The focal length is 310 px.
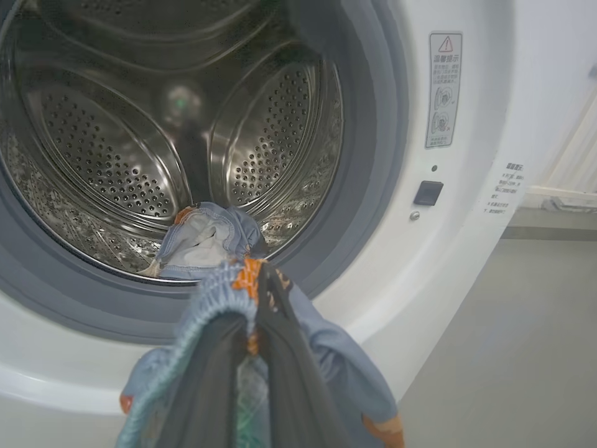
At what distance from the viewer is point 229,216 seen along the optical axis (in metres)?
0.357

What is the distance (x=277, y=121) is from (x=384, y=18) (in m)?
0.395

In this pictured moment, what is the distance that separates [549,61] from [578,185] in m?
1.659

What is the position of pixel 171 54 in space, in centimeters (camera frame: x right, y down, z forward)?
(-19.1, -25.8, 43.4)

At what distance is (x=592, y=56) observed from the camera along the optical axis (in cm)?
23.7

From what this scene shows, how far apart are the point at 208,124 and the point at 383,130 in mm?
375

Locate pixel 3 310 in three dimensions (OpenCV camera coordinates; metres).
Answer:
(-0.209, 0.062, 0.189)

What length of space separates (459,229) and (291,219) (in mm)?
313

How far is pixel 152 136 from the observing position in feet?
1.637

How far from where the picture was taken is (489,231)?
29.4 cm

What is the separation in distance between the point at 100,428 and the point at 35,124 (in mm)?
464

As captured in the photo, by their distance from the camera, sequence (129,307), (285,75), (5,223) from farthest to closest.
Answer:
(285,75), (129,307), (5,223)

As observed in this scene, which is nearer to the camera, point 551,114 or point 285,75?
point 551,114

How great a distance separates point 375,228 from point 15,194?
303 millimetres

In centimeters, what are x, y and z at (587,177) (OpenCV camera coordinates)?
(127.4, -20.8, 145.1)

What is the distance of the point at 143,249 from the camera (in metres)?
0.528

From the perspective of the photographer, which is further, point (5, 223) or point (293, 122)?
point (293, 122)

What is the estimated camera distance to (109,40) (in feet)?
1.304

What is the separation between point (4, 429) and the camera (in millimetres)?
218

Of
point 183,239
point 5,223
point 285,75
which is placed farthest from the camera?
point 285,75

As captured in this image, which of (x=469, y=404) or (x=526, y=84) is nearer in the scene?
(x=526, y=84)

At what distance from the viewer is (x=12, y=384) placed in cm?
21.0

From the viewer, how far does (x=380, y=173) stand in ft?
0.800
